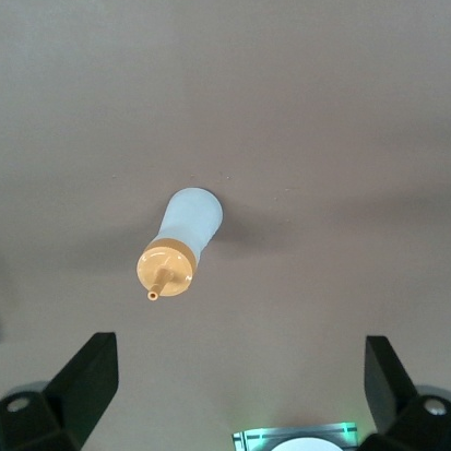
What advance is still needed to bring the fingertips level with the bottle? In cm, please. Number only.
22.8
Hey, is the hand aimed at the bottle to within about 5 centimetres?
no
